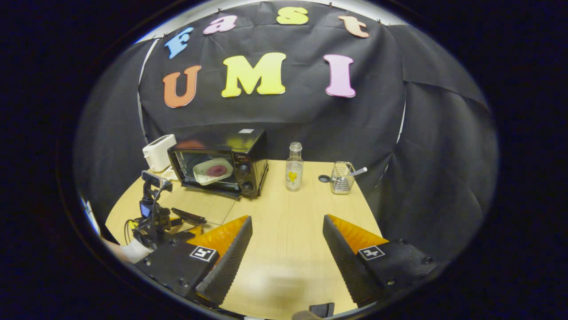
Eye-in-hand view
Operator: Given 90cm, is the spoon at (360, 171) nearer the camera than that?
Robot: yes
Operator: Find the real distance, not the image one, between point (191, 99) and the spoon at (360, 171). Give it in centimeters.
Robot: about 95cm
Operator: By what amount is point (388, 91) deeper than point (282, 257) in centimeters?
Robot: about 28cm
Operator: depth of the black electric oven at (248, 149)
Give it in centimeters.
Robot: about 39cm
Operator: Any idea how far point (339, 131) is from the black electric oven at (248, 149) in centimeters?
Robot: about 54cm
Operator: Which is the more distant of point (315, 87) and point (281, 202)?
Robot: point (315, 87)
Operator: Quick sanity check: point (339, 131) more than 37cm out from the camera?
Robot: yes
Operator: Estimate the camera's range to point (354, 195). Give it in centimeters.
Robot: about 47cm
